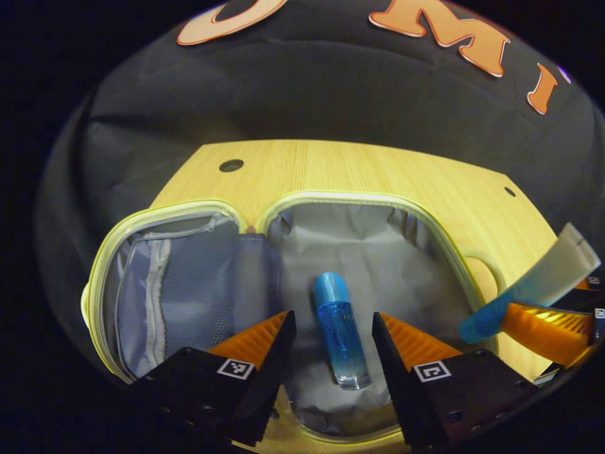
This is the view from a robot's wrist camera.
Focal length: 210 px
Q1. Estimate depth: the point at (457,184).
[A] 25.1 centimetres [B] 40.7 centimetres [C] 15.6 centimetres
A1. B

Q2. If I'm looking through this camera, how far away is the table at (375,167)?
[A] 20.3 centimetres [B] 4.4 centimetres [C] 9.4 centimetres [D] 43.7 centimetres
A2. D

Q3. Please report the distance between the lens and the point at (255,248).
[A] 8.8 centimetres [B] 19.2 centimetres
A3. B

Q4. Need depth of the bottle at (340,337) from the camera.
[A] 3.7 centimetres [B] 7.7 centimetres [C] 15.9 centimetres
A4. C

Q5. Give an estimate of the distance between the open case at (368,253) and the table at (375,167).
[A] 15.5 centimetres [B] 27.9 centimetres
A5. B

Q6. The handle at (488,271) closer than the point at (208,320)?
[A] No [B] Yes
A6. A

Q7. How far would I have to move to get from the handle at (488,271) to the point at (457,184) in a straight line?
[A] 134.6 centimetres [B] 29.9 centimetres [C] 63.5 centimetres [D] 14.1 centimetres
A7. B

